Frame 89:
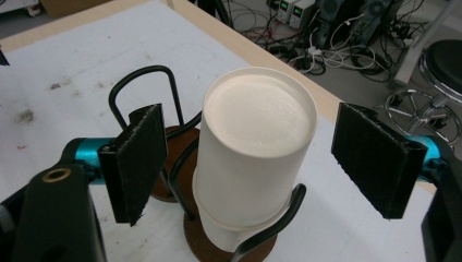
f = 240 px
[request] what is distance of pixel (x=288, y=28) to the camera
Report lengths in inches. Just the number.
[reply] 67.2
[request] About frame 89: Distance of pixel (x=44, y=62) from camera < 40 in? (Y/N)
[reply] Y
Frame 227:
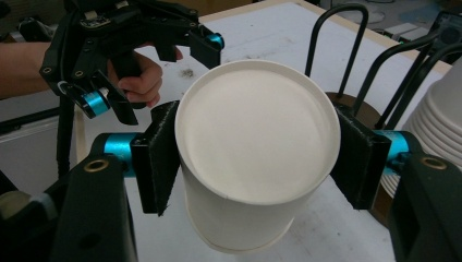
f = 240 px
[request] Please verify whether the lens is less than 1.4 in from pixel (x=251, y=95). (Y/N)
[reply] N
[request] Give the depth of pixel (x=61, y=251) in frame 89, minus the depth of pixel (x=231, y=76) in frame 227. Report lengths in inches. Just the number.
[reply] -1.9
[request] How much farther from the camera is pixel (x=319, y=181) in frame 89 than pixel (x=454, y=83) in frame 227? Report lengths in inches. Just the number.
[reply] 6.3
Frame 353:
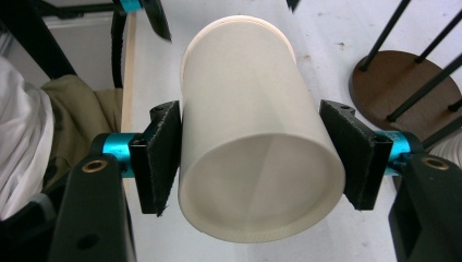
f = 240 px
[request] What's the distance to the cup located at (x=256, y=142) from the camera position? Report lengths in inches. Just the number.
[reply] 2.6
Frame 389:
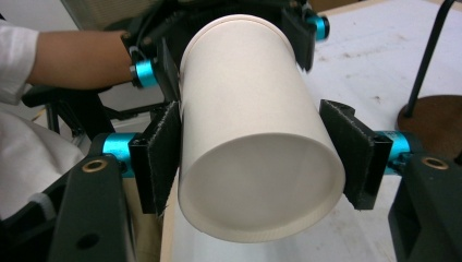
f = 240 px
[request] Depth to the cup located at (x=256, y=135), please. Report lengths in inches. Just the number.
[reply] 2.6
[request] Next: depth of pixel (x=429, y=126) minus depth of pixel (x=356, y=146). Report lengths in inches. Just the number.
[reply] 6.1
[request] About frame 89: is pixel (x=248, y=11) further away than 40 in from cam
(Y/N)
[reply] Y
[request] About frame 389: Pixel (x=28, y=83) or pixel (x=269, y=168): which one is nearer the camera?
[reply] pixel (x=269, y=168)
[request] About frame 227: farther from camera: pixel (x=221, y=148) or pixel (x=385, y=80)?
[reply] pixel (x=385, y=80)
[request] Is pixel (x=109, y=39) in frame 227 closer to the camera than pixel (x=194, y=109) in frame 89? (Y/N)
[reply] Y
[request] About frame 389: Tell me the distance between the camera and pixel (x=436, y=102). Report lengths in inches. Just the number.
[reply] 9.9
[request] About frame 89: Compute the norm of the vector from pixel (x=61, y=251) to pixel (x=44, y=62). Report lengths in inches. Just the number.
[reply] 19.5
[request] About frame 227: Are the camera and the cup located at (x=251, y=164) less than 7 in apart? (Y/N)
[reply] Y
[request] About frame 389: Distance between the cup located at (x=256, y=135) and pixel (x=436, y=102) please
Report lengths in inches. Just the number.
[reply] 11.2
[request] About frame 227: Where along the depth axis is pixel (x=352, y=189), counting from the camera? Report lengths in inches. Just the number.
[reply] 3.3
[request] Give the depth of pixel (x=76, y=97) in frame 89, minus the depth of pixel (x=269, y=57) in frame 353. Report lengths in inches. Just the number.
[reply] 11.1
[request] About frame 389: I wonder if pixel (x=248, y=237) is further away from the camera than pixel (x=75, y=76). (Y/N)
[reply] N
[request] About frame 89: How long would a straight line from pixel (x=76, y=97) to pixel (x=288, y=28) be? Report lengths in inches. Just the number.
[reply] 64.4
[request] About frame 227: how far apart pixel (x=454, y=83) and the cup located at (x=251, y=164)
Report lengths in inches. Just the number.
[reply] 6.2
